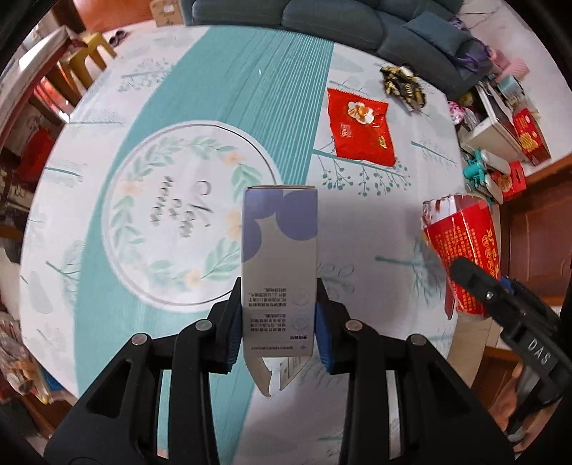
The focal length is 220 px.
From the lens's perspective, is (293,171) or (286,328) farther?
(293,171)

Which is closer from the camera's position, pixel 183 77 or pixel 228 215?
pixel 228 215

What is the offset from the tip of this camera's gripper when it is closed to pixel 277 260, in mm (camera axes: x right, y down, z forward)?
(-1, -19, -32)

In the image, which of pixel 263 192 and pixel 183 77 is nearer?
pixel 263 192

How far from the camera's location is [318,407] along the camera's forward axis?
148 millimetres

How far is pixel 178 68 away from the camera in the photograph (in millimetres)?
212

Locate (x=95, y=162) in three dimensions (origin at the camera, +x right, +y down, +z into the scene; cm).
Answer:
(-20.7, -7.0, 17.4)

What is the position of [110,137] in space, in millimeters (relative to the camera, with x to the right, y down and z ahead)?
(-195, -100, 182)

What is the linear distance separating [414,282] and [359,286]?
2.51 inches

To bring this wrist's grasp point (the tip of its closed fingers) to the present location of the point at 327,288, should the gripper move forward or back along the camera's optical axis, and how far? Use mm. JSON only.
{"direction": "forward", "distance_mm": 43}

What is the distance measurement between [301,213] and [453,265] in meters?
0.10

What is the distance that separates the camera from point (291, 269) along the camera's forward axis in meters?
0.10

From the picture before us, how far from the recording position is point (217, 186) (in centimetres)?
18.3

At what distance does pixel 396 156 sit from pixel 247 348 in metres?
0.23

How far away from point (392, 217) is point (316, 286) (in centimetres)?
13.6

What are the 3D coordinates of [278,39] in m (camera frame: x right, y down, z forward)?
(-0.003, -0.277, 0.241)

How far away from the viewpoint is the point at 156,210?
0.17 meters

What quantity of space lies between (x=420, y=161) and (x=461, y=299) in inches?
6.87

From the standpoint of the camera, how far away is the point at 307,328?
98mm

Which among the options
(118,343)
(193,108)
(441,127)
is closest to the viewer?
(118,343)

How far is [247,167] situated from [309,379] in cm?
19.4

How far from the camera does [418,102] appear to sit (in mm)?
213

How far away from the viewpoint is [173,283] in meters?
0.16

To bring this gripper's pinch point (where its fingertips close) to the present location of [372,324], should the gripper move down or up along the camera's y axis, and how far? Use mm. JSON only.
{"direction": "down", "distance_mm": 54}

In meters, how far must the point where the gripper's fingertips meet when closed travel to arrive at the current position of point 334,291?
0.07

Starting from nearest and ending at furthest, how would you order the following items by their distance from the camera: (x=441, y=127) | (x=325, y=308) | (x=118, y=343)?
1. (x=325, y=308)
2. (x=118, y=343)
3. (x=441, y=127)

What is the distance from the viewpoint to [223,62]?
0.22 meters
